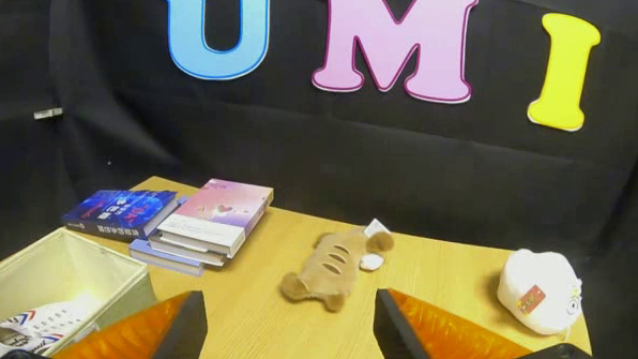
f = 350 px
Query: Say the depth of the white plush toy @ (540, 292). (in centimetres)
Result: approx. 42.7 cm
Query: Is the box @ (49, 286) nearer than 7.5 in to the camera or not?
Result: no
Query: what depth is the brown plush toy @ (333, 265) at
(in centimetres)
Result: approx. 58.5 cm
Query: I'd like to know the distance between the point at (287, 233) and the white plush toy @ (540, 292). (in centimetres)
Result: approx. 52.9 cm
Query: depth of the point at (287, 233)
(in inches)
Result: approx. 30.1 in
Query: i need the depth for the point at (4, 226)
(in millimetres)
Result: approx. 783 mm
